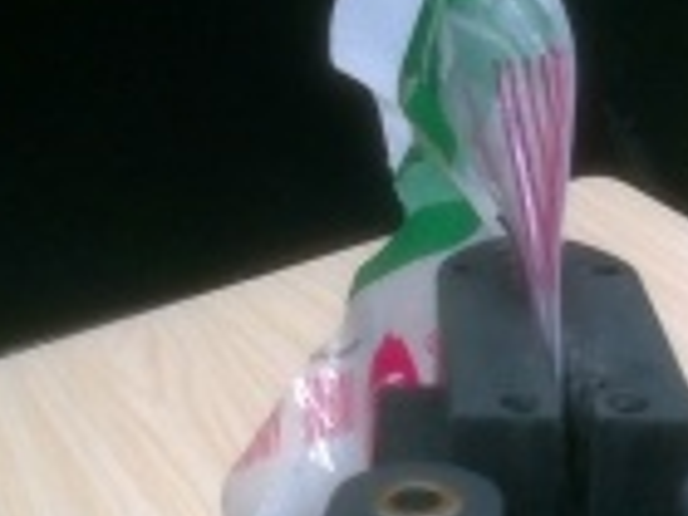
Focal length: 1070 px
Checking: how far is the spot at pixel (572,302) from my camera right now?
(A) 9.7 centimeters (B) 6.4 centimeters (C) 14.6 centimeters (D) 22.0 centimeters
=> (A)
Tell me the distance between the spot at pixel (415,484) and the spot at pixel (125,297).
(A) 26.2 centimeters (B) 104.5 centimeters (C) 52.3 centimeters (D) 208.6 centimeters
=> (B)
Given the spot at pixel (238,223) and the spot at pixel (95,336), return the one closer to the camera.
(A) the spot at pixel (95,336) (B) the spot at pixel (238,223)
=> (A)
